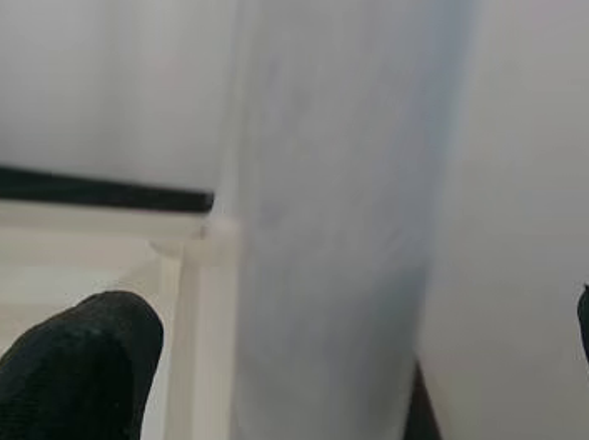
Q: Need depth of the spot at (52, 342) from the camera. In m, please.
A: about 0.080m
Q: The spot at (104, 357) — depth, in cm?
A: about 8.1cm
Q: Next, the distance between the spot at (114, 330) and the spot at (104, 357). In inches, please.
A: about 0.2in
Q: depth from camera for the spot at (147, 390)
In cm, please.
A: about 9.7cm
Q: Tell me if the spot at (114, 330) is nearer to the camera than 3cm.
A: no
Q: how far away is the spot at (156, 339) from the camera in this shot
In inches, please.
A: about 4.0in
